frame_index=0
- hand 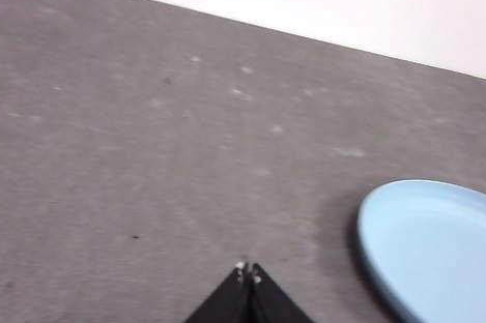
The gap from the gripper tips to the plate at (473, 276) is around 28.2 centimetres.
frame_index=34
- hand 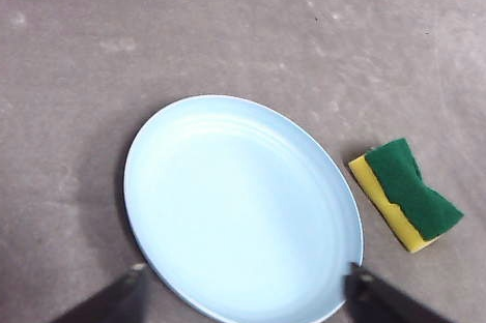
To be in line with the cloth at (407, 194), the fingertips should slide 15.1 centimetres right.
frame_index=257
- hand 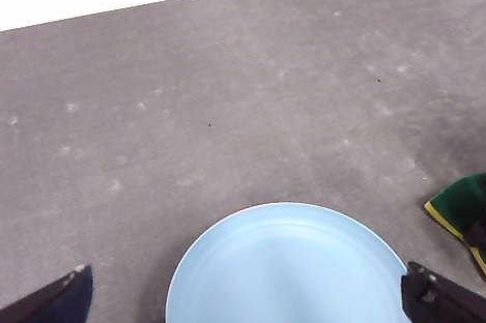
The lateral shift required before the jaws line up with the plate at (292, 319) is 3.7 centimetres right.
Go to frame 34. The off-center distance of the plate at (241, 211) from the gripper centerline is 0.5 centimetres left.
